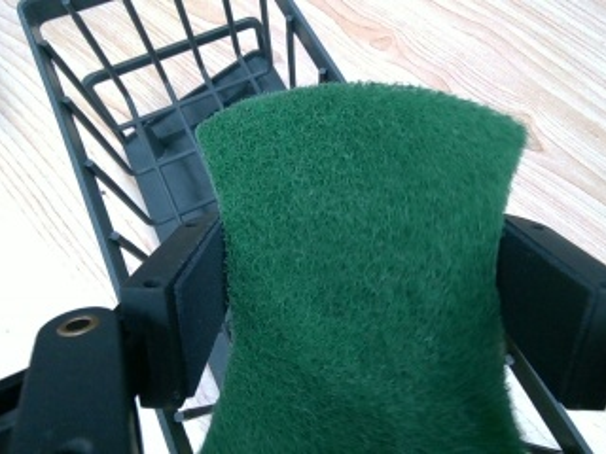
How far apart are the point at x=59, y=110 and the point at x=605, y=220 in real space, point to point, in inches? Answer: 10.6 inches
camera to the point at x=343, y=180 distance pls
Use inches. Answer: 3.2 inches
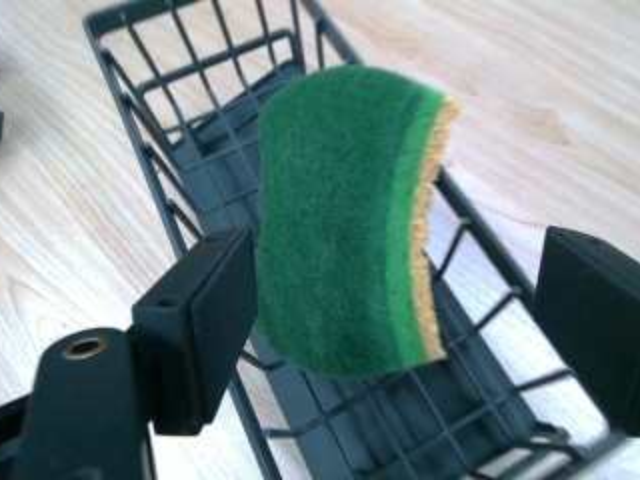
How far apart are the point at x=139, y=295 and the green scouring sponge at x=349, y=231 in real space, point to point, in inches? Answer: 6.3 inches
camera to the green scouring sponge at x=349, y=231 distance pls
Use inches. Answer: 5.2 inches
